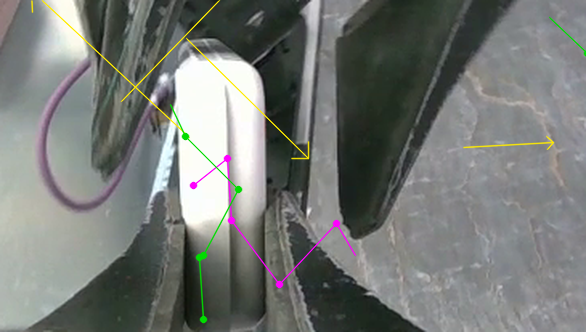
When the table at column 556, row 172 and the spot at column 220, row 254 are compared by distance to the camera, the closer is the spot at column 220, row 254.
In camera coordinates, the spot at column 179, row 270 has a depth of 10.0 centimeters.
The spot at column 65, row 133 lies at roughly 63.6 centimeters from the camera.
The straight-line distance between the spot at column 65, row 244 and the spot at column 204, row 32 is 22.0 centimeters.
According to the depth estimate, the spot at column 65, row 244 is 56.3 centimeters from the camera.
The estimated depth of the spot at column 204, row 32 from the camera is 47.4 centimeters.
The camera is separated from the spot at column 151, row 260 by 10.0 centimeters.
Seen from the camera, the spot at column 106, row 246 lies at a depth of 55.2 centimeters.
